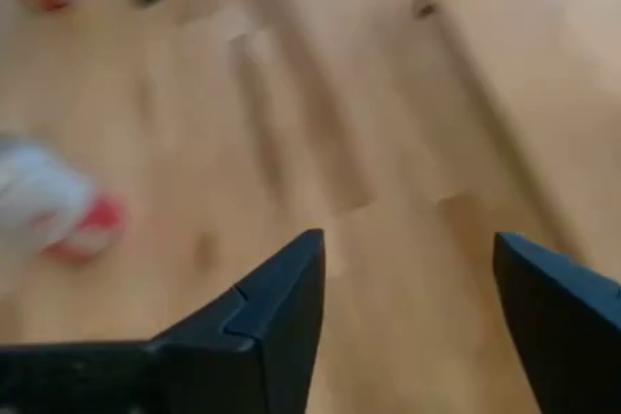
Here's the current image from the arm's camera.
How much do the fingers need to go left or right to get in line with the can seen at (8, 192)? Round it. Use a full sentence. The lateral shift required before the jaws line up with the can seen at (8, 192) is 24 cm to the left.
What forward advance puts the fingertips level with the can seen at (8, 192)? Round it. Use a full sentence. Along where the gripper points, the separation between its tips and the can seen at (8, 192) is 16 cm.
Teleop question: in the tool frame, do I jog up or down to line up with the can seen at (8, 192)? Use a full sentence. For pointing at the can seen at (8, 192), the required vertical shift in the gripper's frame is down.
